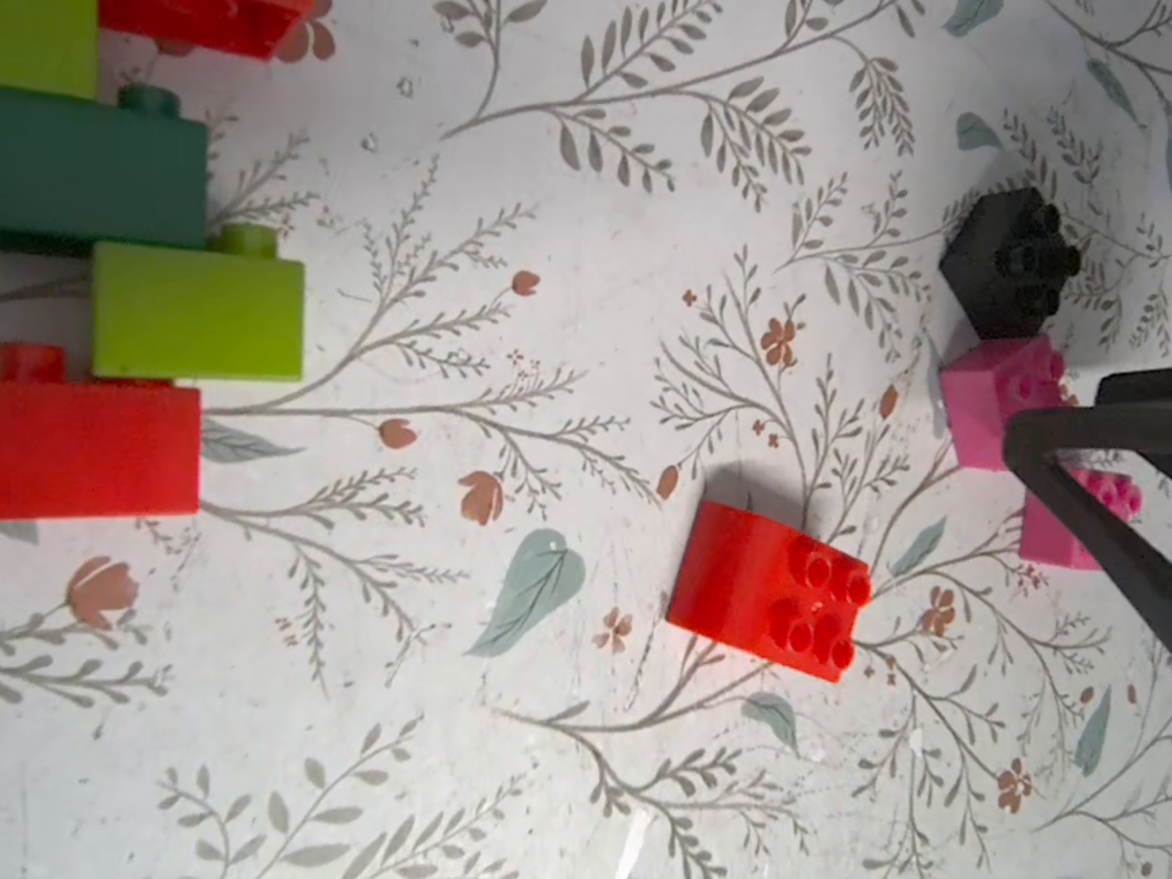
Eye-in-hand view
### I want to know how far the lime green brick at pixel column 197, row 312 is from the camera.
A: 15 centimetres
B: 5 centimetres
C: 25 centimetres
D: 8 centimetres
A: 15 centimetres

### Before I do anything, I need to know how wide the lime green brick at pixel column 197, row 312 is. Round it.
2 centimetres

